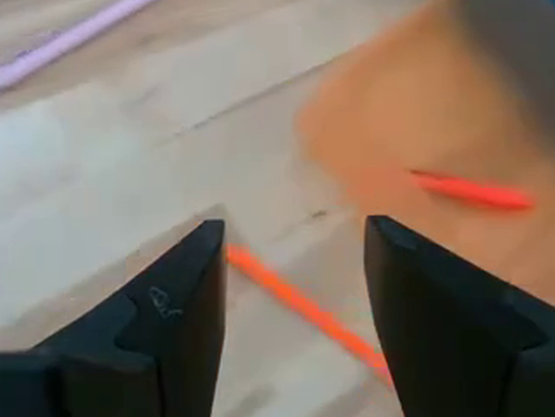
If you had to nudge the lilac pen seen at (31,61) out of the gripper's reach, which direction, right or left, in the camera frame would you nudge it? Left.
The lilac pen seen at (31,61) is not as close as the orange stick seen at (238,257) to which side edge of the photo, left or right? Right.
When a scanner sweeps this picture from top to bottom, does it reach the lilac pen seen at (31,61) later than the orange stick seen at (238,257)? No.
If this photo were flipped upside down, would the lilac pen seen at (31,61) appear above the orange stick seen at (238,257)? No.
